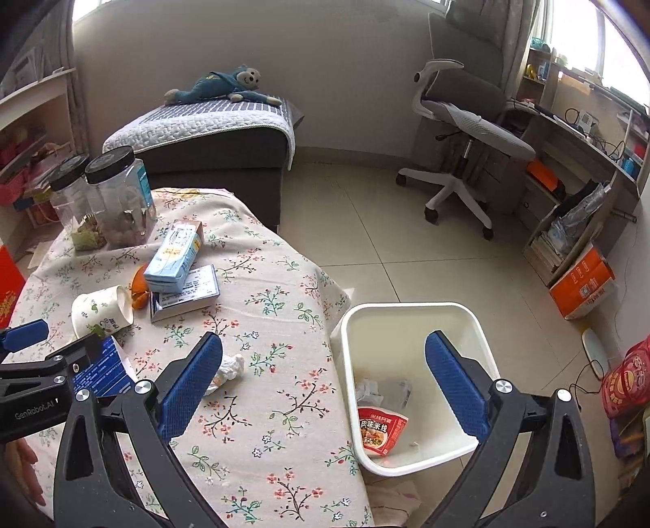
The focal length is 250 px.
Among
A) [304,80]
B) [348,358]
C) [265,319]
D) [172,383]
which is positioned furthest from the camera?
[304,80]

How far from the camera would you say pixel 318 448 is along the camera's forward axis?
19.9 cm

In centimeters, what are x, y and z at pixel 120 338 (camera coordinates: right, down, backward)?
(-26.6, 9.5, -23.3)

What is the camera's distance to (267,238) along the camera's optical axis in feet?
1.357

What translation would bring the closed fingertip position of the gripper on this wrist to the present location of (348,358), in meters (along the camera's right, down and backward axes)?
(0.025, 0.069, -0.142)

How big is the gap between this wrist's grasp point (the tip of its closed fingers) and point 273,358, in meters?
0.162

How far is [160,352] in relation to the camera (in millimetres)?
238

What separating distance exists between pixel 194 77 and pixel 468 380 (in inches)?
52.70

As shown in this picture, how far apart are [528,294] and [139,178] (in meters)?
1.286

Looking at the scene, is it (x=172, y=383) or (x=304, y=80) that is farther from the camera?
(x=304, y=80)

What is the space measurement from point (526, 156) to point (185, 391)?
1.259 m

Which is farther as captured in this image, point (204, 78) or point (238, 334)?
point (204, 78)

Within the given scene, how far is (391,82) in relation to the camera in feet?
3.274

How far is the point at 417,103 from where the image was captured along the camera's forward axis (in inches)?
37.67

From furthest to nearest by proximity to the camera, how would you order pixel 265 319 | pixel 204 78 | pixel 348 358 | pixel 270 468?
1. pixel 204 78
2. pixel 265 319
3. pixel 348 358
4. pixel 270 468

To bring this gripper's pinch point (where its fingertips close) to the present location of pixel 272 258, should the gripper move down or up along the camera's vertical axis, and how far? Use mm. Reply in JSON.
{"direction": "up", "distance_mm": 47}

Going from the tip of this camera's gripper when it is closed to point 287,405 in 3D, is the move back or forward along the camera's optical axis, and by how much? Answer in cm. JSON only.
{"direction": "forward", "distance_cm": 9.9}

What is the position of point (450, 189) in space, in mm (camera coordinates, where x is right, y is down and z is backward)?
(607, -365, -1069)

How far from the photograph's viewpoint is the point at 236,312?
29.7 cm

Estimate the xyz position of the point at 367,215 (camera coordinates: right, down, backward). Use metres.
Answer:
(0.167, -0.197, -0.973)

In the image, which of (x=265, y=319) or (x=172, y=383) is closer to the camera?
(x=172, y=383)

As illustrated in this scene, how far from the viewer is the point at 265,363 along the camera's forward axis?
0.258 meters

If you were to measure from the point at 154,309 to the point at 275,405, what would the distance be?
7.54 inches

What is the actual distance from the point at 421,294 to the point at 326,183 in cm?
67.4

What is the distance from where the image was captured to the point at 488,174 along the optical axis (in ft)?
3.865

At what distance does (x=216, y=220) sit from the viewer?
0.410m

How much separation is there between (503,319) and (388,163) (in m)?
1.041
